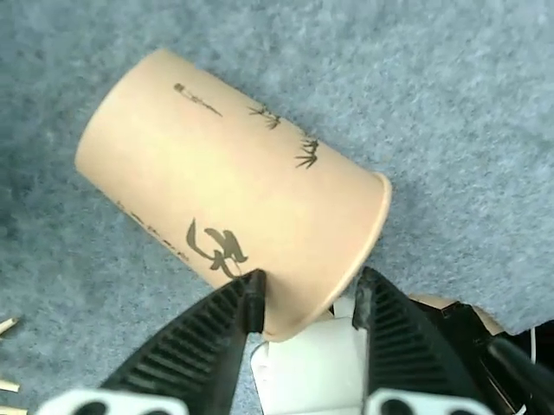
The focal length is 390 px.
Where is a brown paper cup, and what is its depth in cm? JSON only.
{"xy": [243, 194], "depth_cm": 12.5}
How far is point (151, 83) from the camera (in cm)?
13.3
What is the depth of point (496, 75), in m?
0.151
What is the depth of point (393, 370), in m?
0.084
